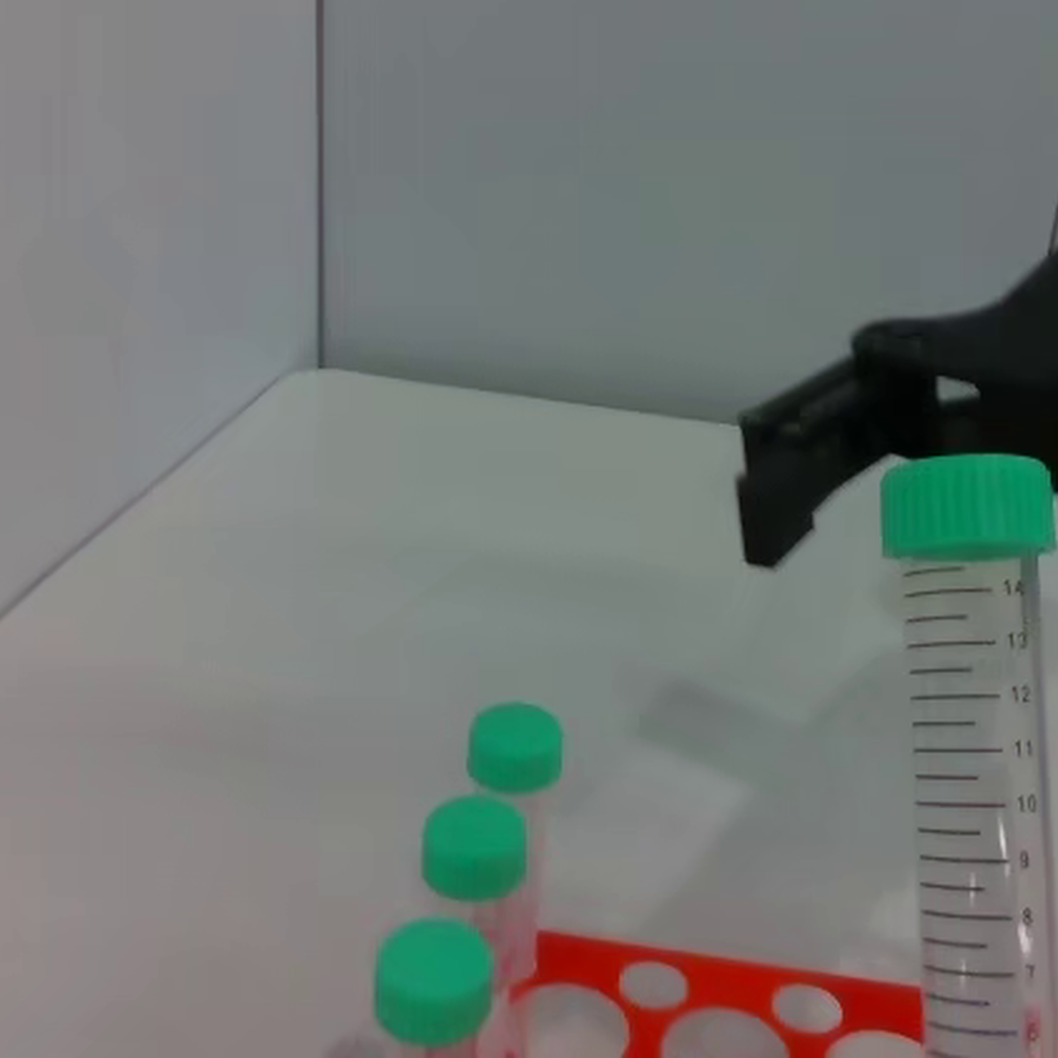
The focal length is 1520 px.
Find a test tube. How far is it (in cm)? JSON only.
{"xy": [434, 963], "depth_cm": 26.9}
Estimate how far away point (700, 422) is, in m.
0.826
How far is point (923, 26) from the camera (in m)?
0.730
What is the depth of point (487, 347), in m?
0.832
